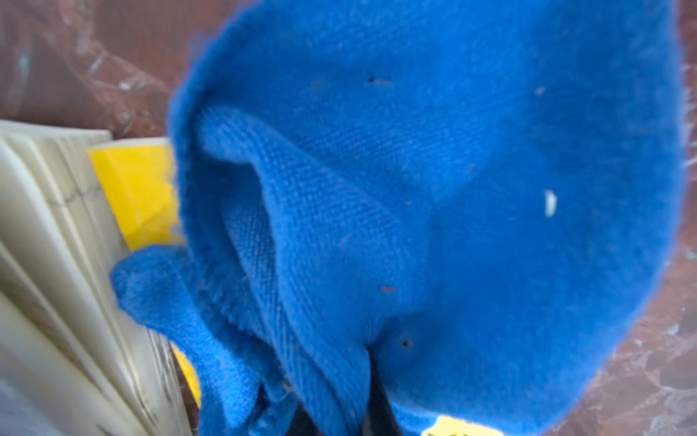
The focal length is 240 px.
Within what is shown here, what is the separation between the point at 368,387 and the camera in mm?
70

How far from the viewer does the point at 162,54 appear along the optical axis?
0.070 metres

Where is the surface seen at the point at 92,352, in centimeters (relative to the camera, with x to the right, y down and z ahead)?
(-9.0, 4.5, 8.8)

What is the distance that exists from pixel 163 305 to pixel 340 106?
0.088m

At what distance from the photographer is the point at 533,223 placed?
0.067 meters

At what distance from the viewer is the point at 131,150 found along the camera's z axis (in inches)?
2.71

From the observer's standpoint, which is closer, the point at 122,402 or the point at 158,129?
the point at 158,129

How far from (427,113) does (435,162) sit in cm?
1.3

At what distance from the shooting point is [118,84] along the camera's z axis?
0.074m

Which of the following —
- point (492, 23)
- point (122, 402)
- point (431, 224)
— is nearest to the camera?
point (492, 23)

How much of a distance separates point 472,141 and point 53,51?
0.122 metres

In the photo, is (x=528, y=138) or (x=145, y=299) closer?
(x=528, y=138)

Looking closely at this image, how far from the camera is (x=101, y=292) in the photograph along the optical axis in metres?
0.081

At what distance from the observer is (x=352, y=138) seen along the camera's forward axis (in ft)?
0.216

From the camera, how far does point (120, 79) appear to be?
0.073 meters

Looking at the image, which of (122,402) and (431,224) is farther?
(122,402)

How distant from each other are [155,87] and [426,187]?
3.40 inches

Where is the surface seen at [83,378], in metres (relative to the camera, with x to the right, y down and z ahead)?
(-0.095, 0.055, 0.089)

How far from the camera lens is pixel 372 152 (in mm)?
68

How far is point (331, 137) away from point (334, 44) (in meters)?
0.020

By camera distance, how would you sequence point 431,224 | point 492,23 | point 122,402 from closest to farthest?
point 492,23 → point 431,224 → point 122,402

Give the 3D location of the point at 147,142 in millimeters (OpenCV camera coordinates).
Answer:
(-56, -20, 69)

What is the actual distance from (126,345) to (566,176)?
15.4cm
